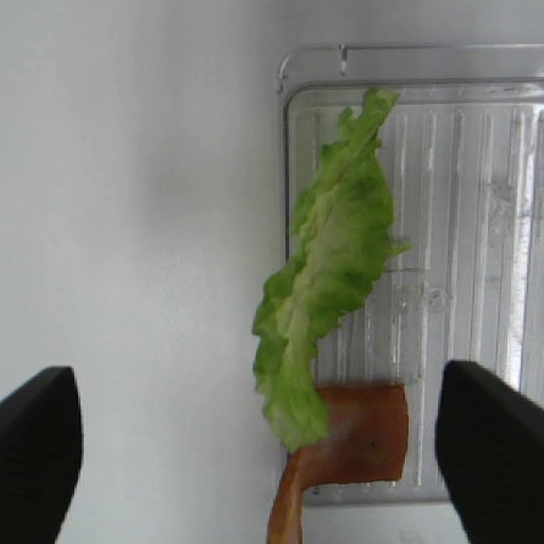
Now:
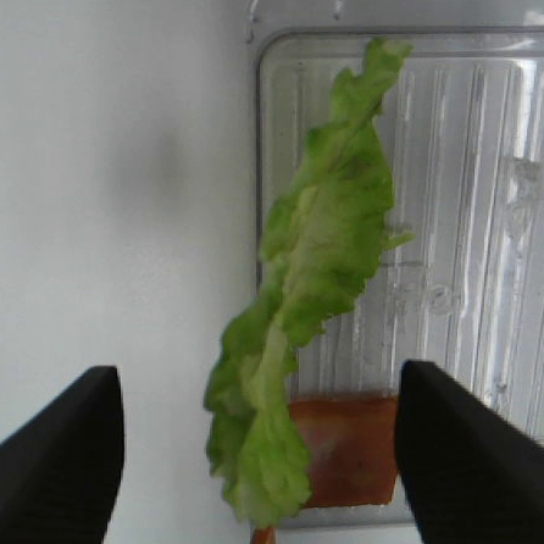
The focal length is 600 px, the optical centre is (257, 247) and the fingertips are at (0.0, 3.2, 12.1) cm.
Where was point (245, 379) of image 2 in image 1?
[280, 322]
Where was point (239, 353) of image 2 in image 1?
[276, 296]
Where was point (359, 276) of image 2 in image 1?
[367, 278]
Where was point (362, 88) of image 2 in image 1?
[360, 120]
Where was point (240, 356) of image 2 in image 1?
[277, 300]
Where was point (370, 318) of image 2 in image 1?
[378, 316]
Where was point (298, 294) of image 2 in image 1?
[317, 291]
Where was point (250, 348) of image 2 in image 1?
[284, 293]
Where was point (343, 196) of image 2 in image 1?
[352, 211]
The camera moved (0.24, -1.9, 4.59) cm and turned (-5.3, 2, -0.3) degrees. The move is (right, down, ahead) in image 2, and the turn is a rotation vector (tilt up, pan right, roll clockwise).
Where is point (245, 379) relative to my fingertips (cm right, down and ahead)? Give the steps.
In image 1: (280, 322)
Lens distortion: small
With the camera's turn undone = (280, 322) rotated by (5.3, -2, 0.3) degrees = (259, 266)
Disparity in y = 266 - 379 = -113 px
Pixels from centre = 266 - 247 = 19 px
Depth = (focal length · move down - pixels from centre · move ahead) / disparity = (600 · (-1.9) - 19 · 4.59) / (-113) = (-1140 - 87.21) / (-113) = -1227.21 / (-113) = 10.9 cm
Right of the camera = (x - centre x) · depth / focal length = (245 - 257) · 10.9 / 600 = -0.2 cm
Down from the camera = (y - centre y) · depth / focal length = (379 - 247) · 10.9 / 600 = 2.4 cm
Offset = (right, down, depth) - fingertips = (-0.2, 2.4, 10.9) - (0.0, 3.2, 12.1) = (-0.2, -0.8, -1.2) cm
Between the fingers? maybe
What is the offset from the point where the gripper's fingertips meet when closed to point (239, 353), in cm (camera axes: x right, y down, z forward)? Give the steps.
In image 1: (276, 296)
Lens distortion: small
With the camera's turn undone = (276, 296) rotated by (5.3, -2, 0.3) degrees = (255, 240)
Disparity in y = 240 - 353 = -113 px
Pixels from centre = 240 - 247 = -7 px
Depth = (focal length · move down - pixels from centre · move ahead) / disparity = (600 · (-1.9) - (-7) · 4.59) / (-113) = (-1140 - (-32.13)) / (-113) = -1107.87 / (-113) = 9.8 cm
Right of the camera = (x - centre x) · depth / focal length = (239 - 257) · 9.8 / 600 = -0.3 cm
Down from the camera = (y - centre y) · depth / focal length = (353 - 247) · 9.8 / 600 = 1.7 cm
Offset = (right, down, depth) - fingertips = (-0.3, 1.7, 9.8) - (0.0, 3.2, 12.1) = (-0.3, -1.5, -2.3) cm
Between the fingers? no
